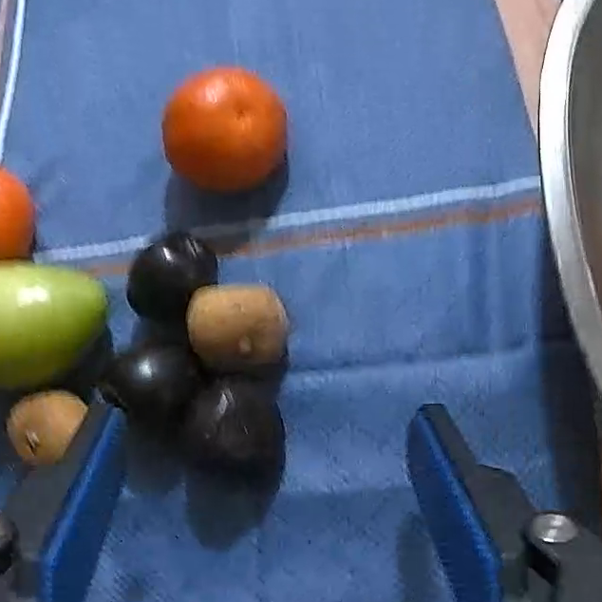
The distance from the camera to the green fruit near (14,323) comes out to 6 inches.
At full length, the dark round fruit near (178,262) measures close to 1 inch.
